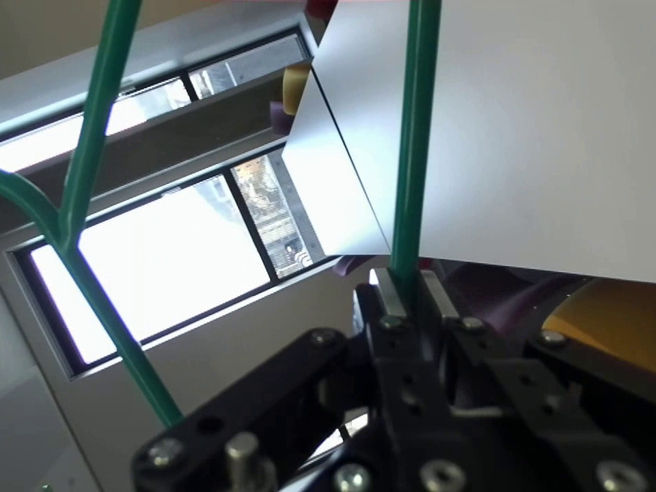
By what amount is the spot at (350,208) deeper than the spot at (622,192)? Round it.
1.4 m
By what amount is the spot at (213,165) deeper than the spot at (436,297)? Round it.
3.3 m
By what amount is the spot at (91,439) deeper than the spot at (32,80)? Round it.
0.5 m
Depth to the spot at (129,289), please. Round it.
3.5 m
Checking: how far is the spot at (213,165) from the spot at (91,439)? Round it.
2.1 m
